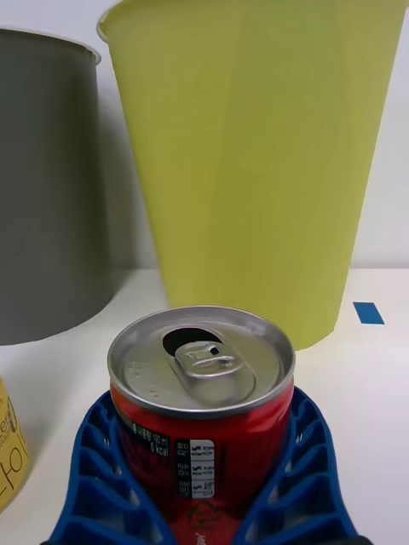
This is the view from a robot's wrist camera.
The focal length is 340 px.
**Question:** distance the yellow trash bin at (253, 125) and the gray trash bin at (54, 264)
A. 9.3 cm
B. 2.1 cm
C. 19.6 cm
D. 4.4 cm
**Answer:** C.

